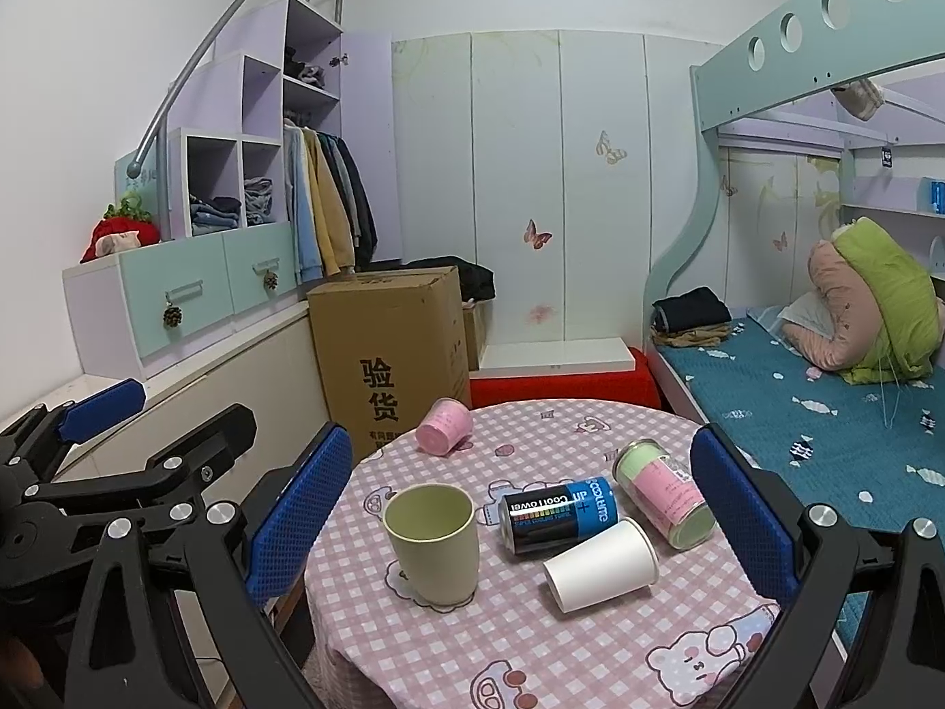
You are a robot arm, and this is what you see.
the pink cup at [448, 420] width:
2.4in
camera depth of the white paper cup at [615, 562]:
11.9in
Euclidean distance the white paper cup at [615, 562] to the pink cup at [448, 420]:
13.2in
camera-to-pink cup at [448, 420] distance:
22.8in
